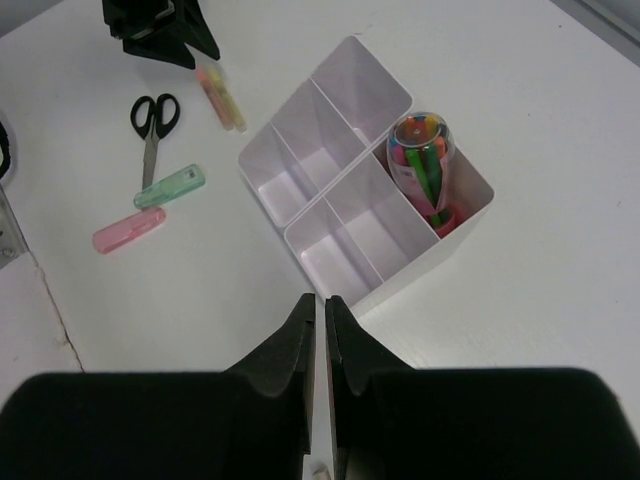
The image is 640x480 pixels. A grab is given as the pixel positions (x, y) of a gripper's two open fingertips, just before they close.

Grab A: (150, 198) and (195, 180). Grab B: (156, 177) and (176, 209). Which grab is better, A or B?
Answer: B

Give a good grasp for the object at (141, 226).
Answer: [[150, 177], [155, 239]]

